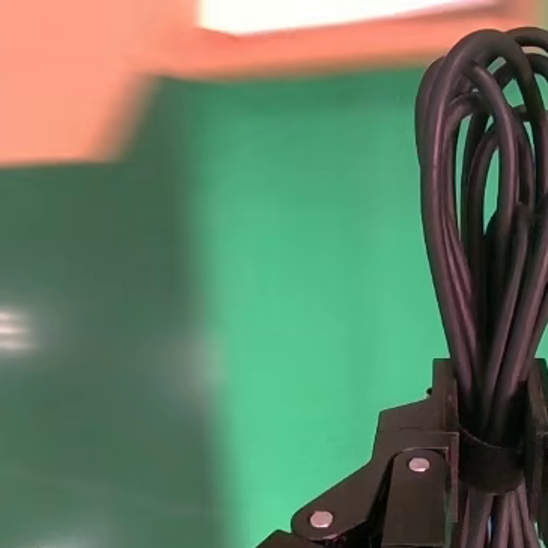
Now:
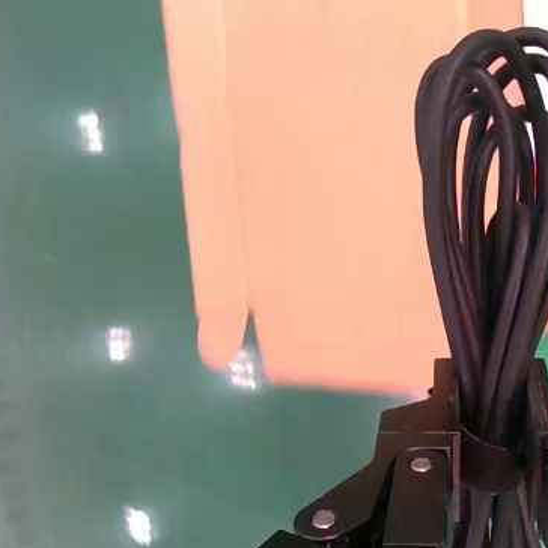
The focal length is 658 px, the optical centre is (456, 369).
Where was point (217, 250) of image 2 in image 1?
out of view
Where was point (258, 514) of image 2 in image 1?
out of view
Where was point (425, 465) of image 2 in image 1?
on the gripper
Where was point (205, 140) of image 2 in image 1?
out of view
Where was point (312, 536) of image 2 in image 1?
on the gripper
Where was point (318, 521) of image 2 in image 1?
on the gripper
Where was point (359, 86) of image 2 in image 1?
out of view
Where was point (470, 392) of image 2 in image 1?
on the gripper
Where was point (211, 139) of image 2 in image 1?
out of view
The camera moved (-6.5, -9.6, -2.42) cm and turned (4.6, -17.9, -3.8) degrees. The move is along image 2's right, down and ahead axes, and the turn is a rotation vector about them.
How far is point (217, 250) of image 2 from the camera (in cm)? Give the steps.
Same point in image 1: out of view, so can't triangulate
Estimated depth: about 44.4 cm
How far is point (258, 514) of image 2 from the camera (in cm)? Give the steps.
Same point in image 1: out of view, so can't triangulate
Estimated depth: about 56.5 cm
